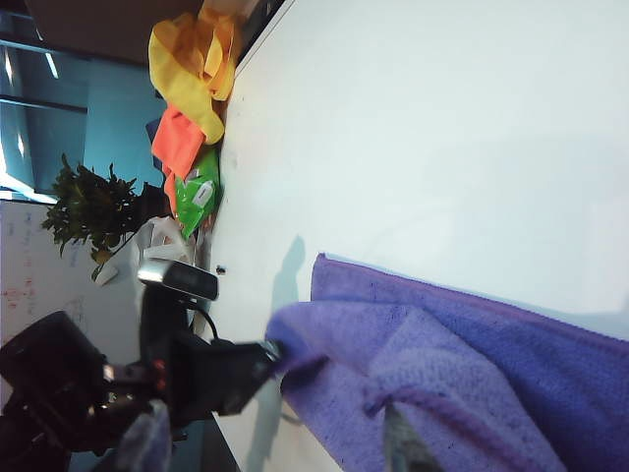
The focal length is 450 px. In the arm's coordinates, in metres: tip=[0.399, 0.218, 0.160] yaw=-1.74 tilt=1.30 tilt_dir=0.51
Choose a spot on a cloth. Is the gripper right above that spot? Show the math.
Cloth: at (566, 371)
Where the gripper would land: (626, 403)
Offset right in the image ≈ -0.020 m
Offset up in the image ≈ 0.011 m
Image right, in the arm's axes = (cos(yaw), sin(yaw)) = (cos(-1.74), sin(-1.74)) = (-0.168, -0.986)
Image up, in the arm's axes = (-sin(yaw), cos(yaw)) = (0.986, -0.168)
Move = offset right · image right + offset up · image up = -0.020 · (-0.168, -0.986) + 0.011 · (0.986, -0.168) = (0.014, 0.018) m
Target = tip + move = (0.399, 0.218) + (0.014, 0.018) = (0.413, 0.236) m
Distance to move = √(0.014² + 0.018²) = 0.023 m
Lined up (within 0.02 m)? 0.023 ≥ 0.02, so no
